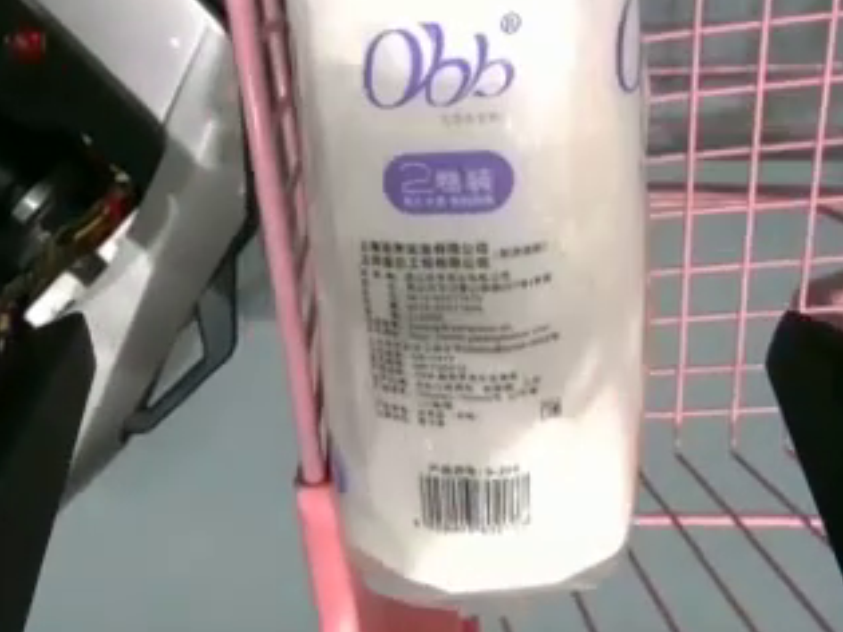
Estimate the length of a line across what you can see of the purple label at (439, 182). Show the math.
Actual size ≈ 2.4 cm
Edges: (384, 182), (509, 182)
Size in pixels = 509 - 384 = 125 px
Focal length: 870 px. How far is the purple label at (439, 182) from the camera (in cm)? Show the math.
Distance = focal length · actual size / size in pixels = 870 · 2.4 / 125 = 16.7 cm
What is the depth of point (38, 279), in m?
0.824
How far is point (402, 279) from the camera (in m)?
0.174
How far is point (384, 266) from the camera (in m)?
0.175
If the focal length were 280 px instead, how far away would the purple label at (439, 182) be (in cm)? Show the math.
Distance = focal length · actual size / size in pixels = 280 · 2.4 / 125 = 5.4 cm
